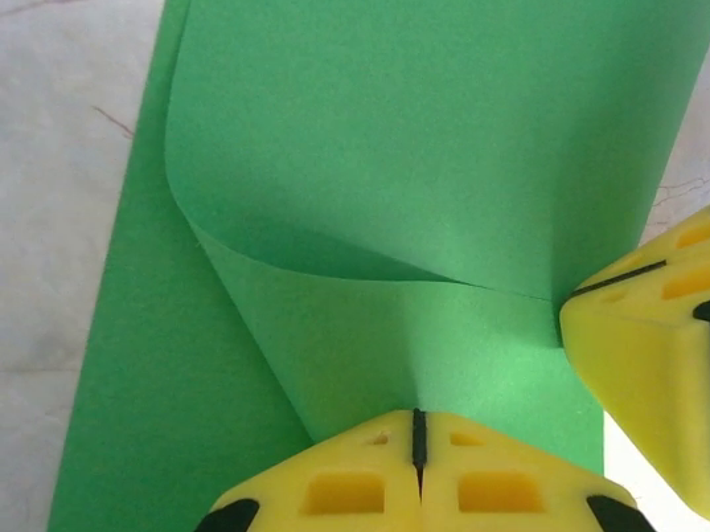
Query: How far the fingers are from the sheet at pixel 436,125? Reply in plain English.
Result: Distance from the fingertips to the sheet at pixel 436,125: 55 millimeters.
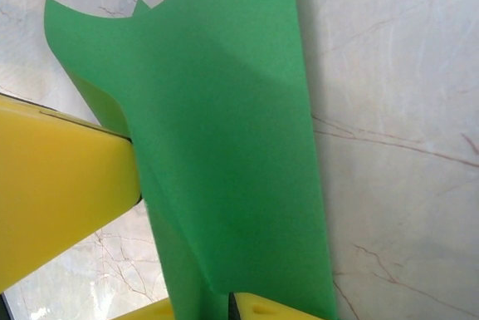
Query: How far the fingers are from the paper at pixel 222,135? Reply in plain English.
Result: Distance from the fingertips to the paper at pixel 222,135: 50 millimeters.
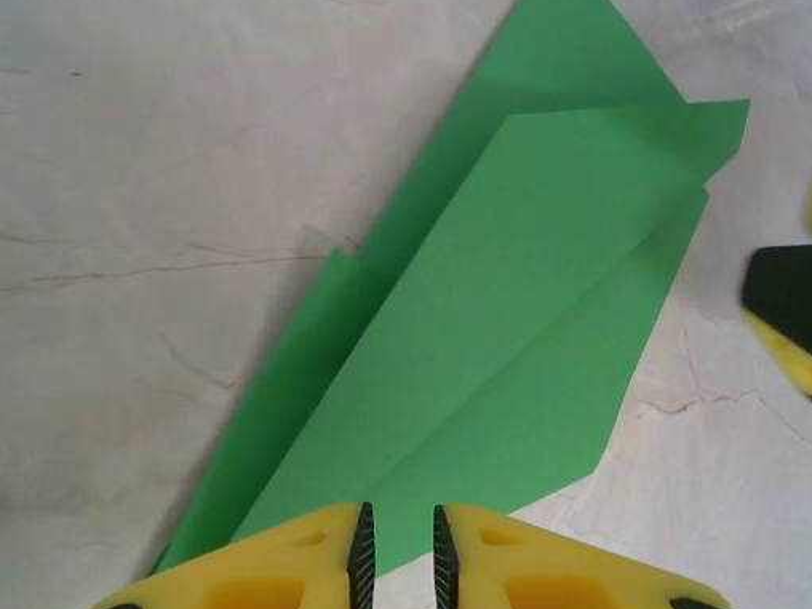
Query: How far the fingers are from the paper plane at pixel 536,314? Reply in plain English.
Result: Distance from the fingertips to the paper plane at pixel 536,314: 70 millimeters.
